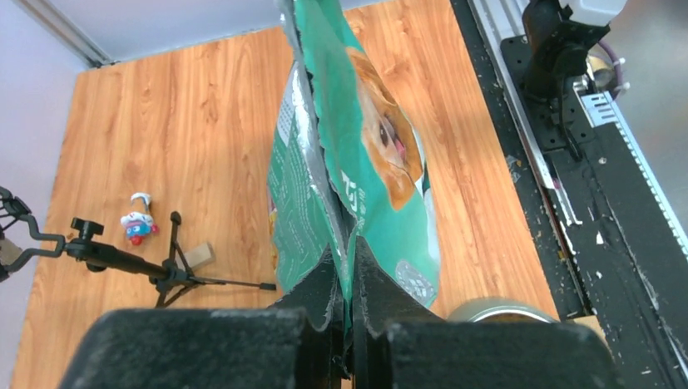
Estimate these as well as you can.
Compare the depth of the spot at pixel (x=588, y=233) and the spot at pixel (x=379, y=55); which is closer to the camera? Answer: The spot at pixel (x=588, y=233)
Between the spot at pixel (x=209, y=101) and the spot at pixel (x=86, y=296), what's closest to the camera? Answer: The spot at pixel (x=86, y=296)
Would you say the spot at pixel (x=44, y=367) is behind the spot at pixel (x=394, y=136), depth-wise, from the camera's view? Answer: Yep
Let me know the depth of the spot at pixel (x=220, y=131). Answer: About 58.5 centimetres
